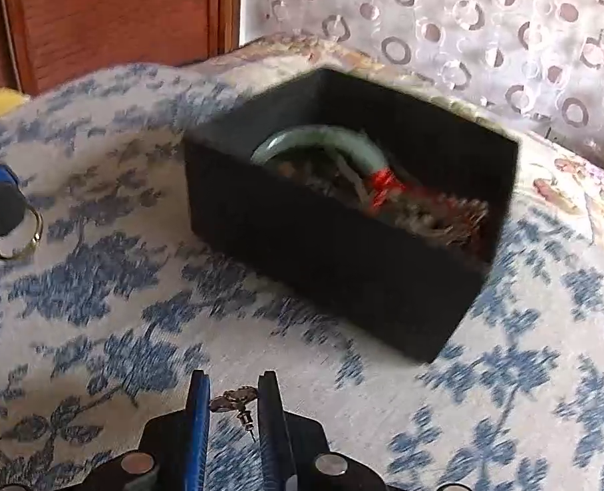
Prompt: Camera distance of point (x=400, y=336), in cm?
Response: 15.6 cm.

Prompt: Camera distance of point (x=56, y=0), in cm?
Response: 67.5 cm.

Prompt: How much distance separates the camera from point (x=39, y=438), in cm?
Response: 11.1 cm.

Prompt: What is the distance between the camera and point (x=420, y=340), in cm?
Response: 15.0 cm.

Prompt: In this picture, how far from the camera is point (x=126, y=206), in cm?
Response: 20.8 cm.

Prompt: Quick one: depth of point (x=140, y=185), in cm?
Response: 22.3 cm.

